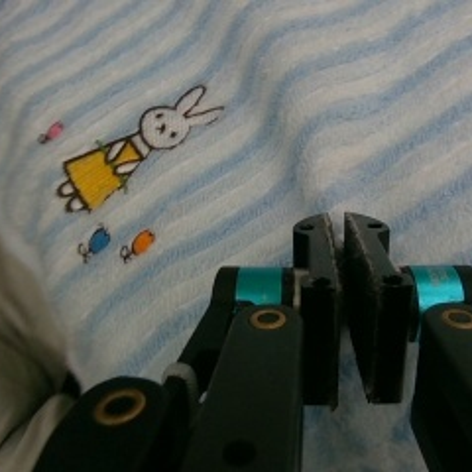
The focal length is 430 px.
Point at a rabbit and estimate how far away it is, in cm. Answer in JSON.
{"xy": [101, 170], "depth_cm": 17.5}
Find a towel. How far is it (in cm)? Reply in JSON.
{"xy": [193, 122], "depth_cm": 17.3}
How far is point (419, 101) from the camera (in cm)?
15.7
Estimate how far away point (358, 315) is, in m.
0.087
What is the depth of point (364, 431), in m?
0.100
